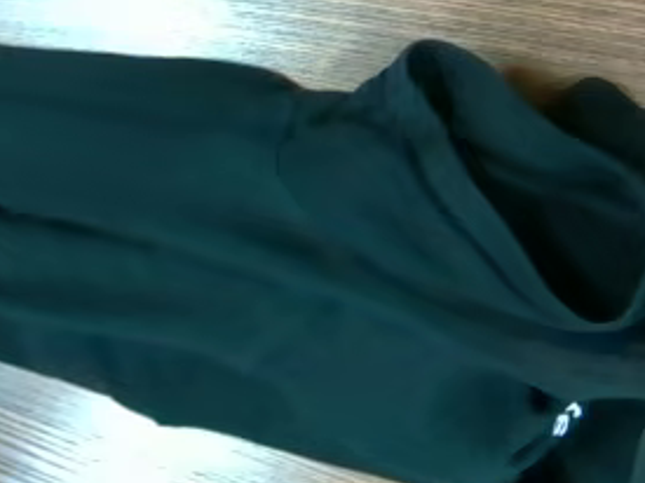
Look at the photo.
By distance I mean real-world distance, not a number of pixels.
<question>Report the point-to-point distance between the point at column 413, row 38 and the point at column 320, row 277. A rough figure will do. Don't use digits.</question>
<answer>one hundred eight millimetres</answer>
<question>Between the point at column 348, row 289 and the point at column 453, row 41, how far is it? A rough figure will do. Don't use digits.</question>
<answer>one hundred twelve millimetres</answer>
<question>Measure how far the point at column 55, row 184 and the point at column 97, row 219 are from each other. A rough figure will do. Don't use digits.</question>
<answer>twenty-eight millimetres</answer>
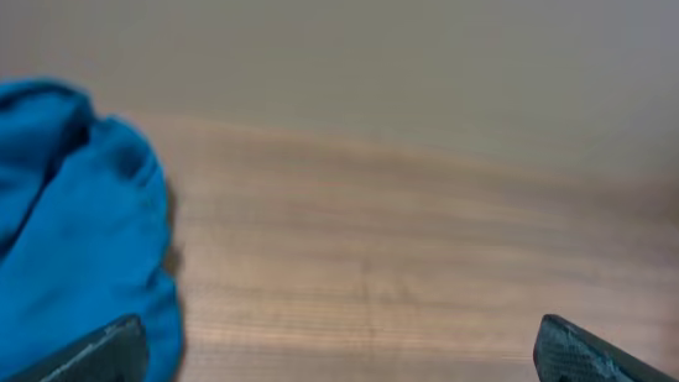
<question>Report the point-to-point distance between the point at column 469, row 209 and the point at column 667, row 312. A rough figure will do. Don't use digits.</question>
<answer>two hundred twenty-six millimetres</answer>
<question>Between the point at column 283, row 317 and the point at column 200, row 66, how far is it? A rough figure will do. Don't use digits.</question>
<answer>three hundred ninety-one millimetres</answer>
<question>Measure how far the point at column 16, row 271 and the point at column 318, row 228 are from each other. A rough figure will do. Don't use digits.</question>
<answer>two hundred forty-six millimetres</answer>
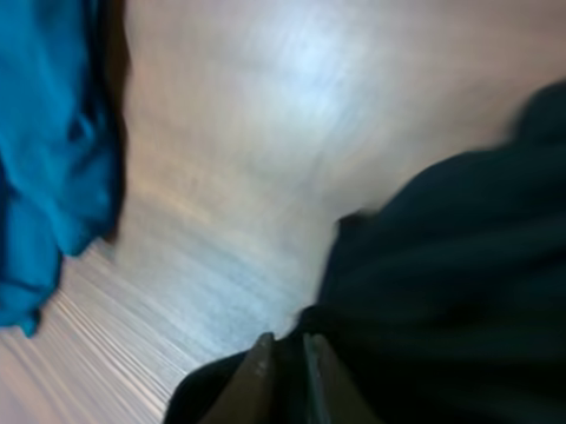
<question>Report the point-to-point distance between the point at column 228, row 46 and the point at column 434, row 306. A rough figure will do. Don't use digits.</question>
<answer>one hundred seventy-eight millimetres</answer>
<question>Between the point at column 514, row 26 and the point at column 156, row 48, how far is it? A rough figure will do. Don't use digits.</question>
<answer>two hundred five millimetres</answer>
<question>Measure how far the point at column 147, row 211 and the point at column 156, row 229 are from each other. A rough figure will do. Don't use digits.</question>
<answer>fourteen millimetres</answer>
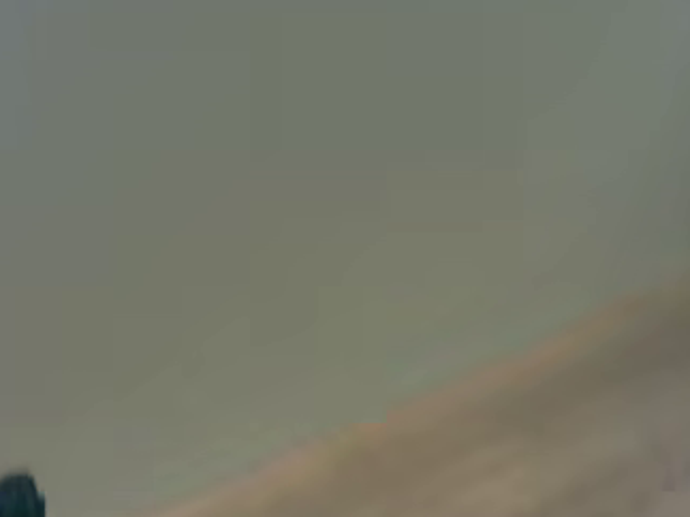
<question>Report the point-to-point distance between the point at column 616, row 13 and the point at column 35, row 18. A rough figure will do. Don't use digits.</question>
<answer>four hundred seventy-five millimetres</answer>
<question>Between the point at column 56, row 417 and the point at column 458, row 424, how far is it? A rough figure will do. Don't use digits.</question>
<answer>three hundred forty-three millimetres</answer>
<question>Measure how far the point at column 161, row 327 and the point at column 39, row 471 are from each other. A rough figure will do. Don't use digits.</question>
<answer>one hundred fifty-seven millimetres</answer>
